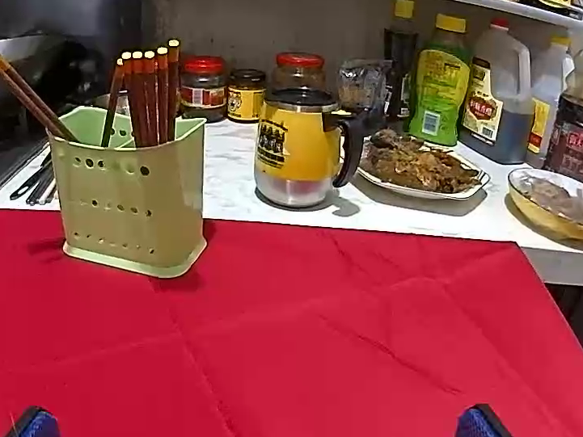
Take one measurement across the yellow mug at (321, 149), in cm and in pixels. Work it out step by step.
Actual span ≈ 12.3 cm
Edge pixels: (256, 141), (360, 154)
Span in pixels = √((360 - 256)² + (154 - 141)²) = 105 px
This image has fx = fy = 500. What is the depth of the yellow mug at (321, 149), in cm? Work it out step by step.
Depth = focal length × actual span / span in pixels = 500 × 12.3 / 105 = 58.6 cm
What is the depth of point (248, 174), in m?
0.689
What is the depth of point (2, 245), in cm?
50.1
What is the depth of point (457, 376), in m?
0.378
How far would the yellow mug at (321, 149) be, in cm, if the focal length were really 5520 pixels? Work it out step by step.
Depth = focal length × actual span / span in pixels = 5520 × 12.3 / 105 = 646.6 cm
